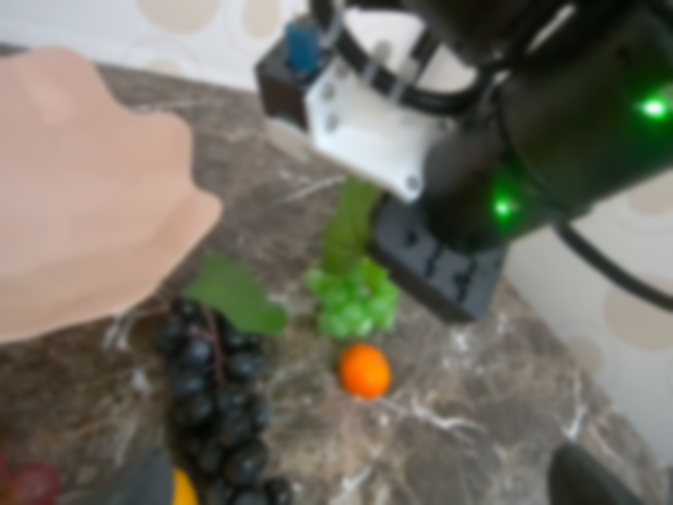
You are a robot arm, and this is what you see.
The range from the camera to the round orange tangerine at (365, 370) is 30.6 centimetres.
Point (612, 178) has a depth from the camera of 11.5 centimetres.
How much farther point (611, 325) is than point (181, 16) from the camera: 8.3 centimetres.
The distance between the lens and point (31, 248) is 26.5 centimetres.
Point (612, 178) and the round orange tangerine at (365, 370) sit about 22.8 centimetres from each other.
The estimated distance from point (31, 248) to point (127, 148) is 10.4 centimetres.
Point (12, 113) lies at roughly 30.3 centimetres from the camera.
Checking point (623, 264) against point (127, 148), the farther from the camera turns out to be point (623, 264).
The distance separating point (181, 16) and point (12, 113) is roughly 25.2 centimetres.
